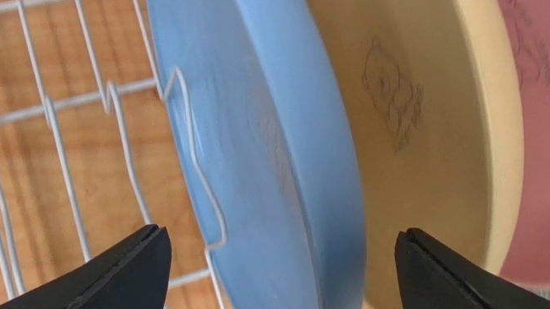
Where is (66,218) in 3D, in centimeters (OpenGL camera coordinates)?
(-11.9, -3.7, -30.3)

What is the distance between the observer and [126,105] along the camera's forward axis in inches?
12.58

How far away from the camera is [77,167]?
1.015ft

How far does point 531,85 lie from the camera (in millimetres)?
214

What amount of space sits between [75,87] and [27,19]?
0.165 ft

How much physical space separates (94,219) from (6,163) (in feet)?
0.194

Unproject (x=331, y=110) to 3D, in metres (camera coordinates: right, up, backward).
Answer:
(0.015, 0.011, -0.136)

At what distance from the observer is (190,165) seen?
0.297 metres

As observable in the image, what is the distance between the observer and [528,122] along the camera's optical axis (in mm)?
219

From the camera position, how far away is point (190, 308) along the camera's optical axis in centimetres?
30.5

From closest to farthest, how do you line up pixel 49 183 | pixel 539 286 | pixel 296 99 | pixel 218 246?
pixel 296 99 < pixel 539 286 < pixel 218 246 < pixel 49 183

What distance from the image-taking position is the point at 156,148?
1.042 ft

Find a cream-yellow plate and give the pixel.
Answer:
(403,91)

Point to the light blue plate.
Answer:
(255,116)

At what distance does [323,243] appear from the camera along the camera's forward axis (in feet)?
0.458

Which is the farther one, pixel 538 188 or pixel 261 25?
pixel 538 188

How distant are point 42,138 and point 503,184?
0.256 metres

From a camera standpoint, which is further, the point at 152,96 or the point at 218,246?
the point at 152,96

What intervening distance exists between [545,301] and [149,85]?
10.65 inches
